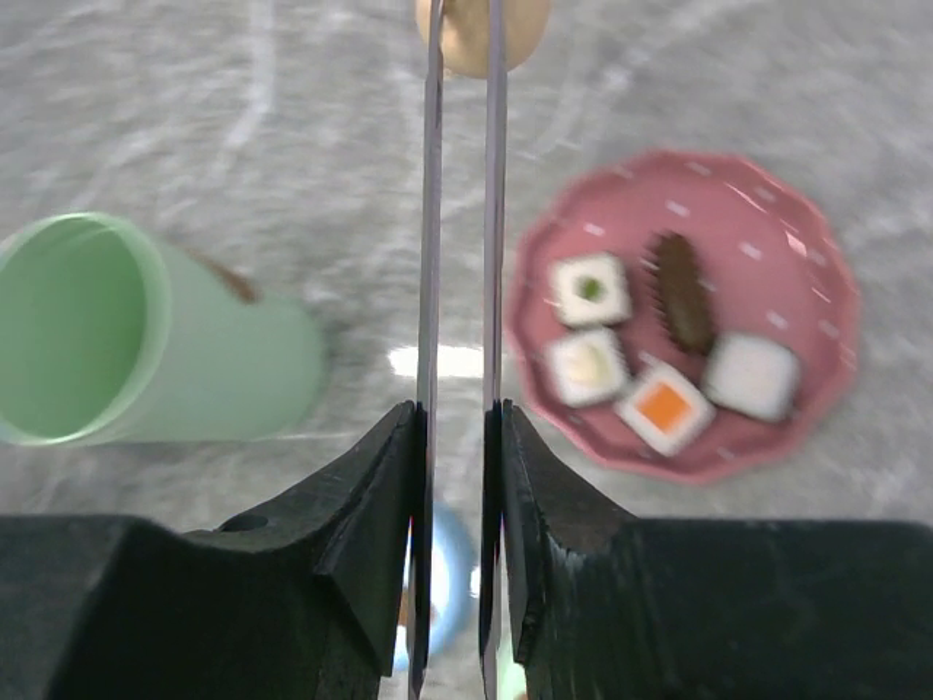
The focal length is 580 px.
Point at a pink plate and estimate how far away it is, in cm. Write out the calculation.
Location: (779, 277)
Edges: (521, 368), (844, 263)
Apparent size = √((844 - 521)² + (368 - 263)²) = 340 px
True size ≈ 19.0 cm
Depth = focal length × true size / apparent size = 580 × 19.0 / 340 = 32.4 cm
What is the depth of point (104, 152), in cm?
45.9
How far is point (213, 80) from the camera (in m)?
0.448
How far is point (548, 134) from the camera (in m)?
0.387
